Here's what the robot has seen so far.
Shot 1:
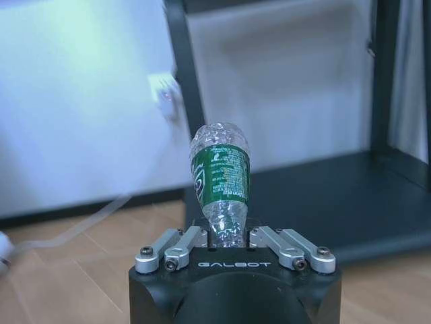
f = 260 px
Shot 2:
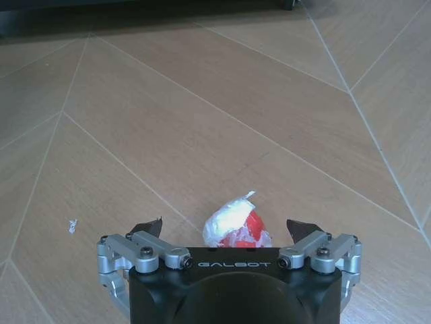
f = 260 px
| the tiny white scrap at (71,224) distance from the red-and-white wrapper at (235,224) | 6.9 in |
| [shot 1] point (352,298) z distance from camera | 19.8 in |
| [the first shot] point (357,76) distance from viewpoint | 32.3 in |
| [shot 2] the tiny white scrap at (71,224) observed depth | 10.7 in |
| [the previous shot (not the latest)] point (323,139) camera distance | 35.1 in |
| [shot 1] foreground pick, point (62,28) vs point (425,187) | point (425,187) |
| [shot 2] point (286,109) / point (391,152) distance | 5.3 in |
